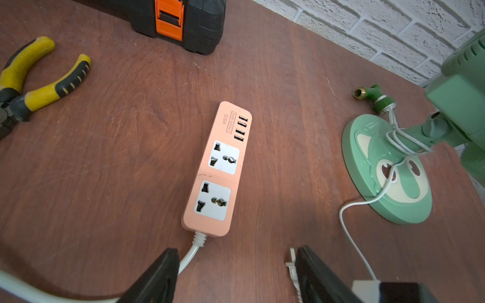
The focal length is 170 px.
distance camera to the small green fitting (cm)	39
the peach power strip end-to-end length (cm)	15
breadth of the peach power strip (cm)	5
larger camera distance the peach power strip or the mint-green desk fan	mint-green desk fan
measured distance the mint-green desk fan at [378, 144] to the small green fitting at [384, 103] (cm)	14
